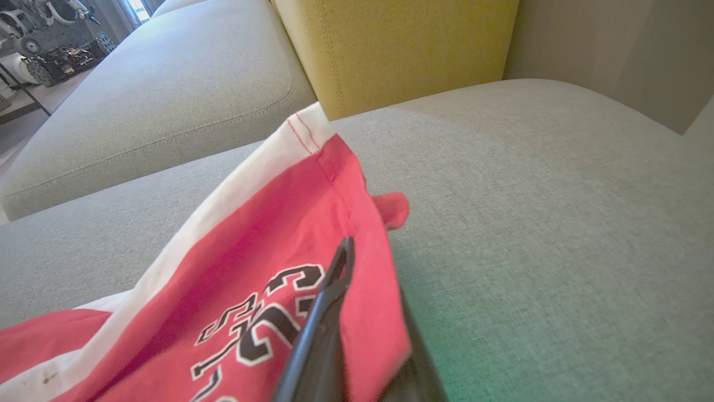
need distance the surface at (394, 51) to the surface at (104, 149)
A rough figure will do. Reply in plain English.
In the real scene, the surface at (394, 51) and the surface at (104, 149) are separated by 46 centimetres, point to point.
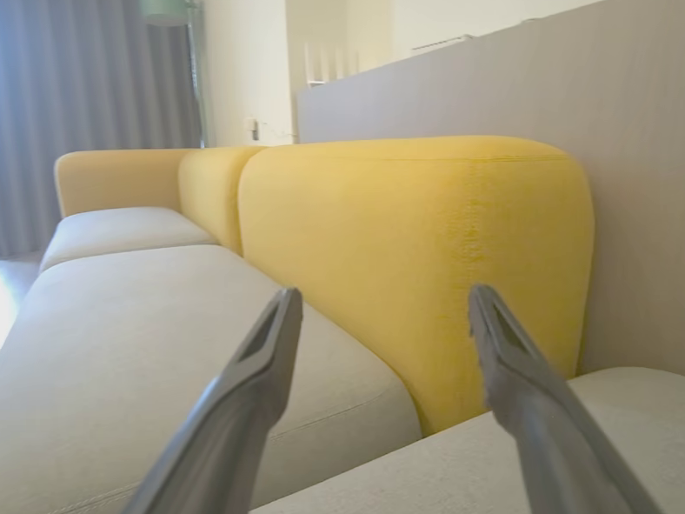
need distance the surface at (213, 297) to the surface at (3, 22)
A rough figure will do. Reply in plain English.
In the real scene, the surface at (213, 297) and the surface at (3, 22) are separated by 314 centimetres, point to point.
